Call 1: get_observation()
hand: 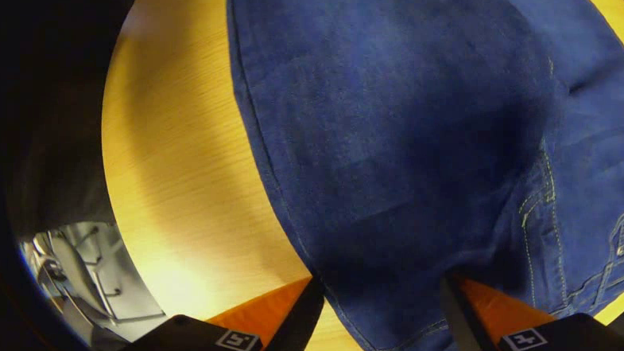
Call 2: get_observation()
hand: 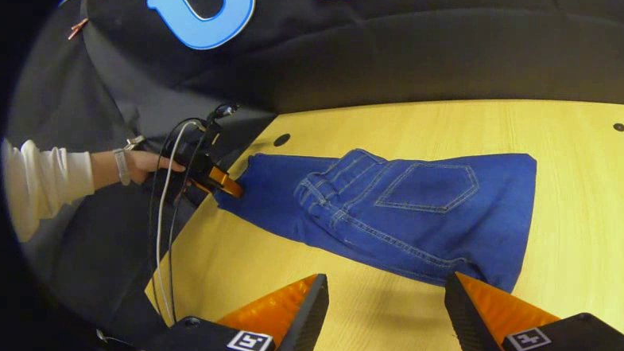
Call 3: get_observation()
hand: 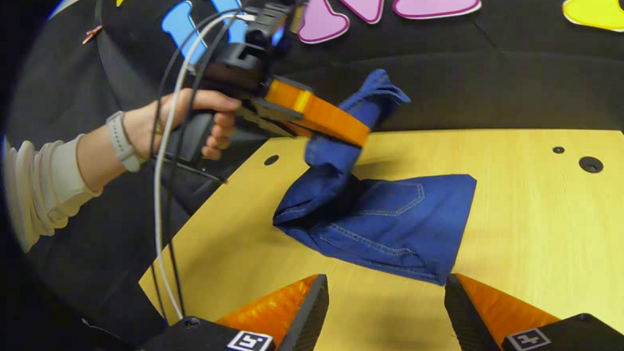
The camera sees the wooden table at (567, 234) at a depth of 0.218 meters.
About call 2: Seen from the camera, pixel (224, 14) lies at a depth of 0.409 meters.
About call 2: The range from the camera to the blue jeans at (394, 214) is 0.350 meters.
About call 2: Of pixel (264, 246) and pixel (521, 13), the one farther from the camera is pixel (264, 246).
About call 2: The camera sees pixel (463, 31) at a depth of 0.285 meters.
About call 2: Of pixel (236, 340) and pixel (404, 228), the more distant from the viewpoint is pixel (404, 228).
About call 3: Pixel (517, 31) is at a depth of 0.246 meters.
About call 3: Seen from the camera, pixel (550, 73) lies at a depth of 0.265 meters.
